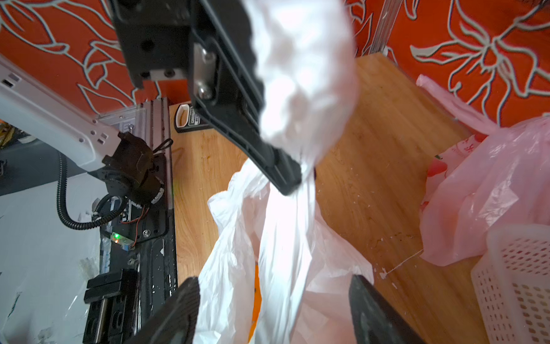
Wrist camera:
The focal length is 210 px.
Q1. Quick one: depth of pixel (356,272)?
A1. About 172 mm.

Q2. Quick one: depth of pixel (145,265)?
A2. About 397 mm.

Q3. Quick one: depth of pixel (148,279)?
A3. About 384 mm.

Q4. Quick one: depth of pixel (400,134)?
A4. About 527 mm.

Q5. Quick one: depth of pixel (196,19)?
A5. About 96 mm.

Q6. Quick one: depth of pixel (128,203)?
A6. About 447 mm.

